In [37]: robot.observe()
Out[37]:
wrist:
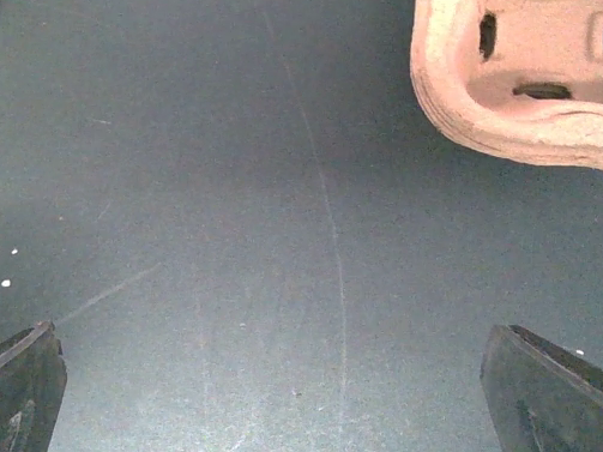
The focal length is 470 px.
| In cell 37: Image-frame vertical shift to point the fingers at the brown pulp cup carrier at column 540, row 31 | up |
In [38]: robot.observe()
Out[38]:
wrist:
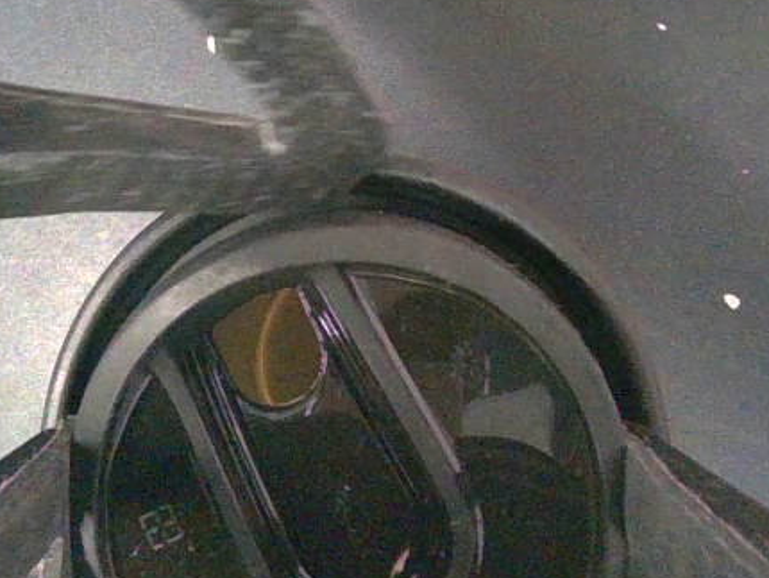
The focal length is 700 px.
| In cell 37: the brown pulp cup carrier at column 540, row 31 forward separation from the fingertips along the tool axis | 12.9 centimetres |
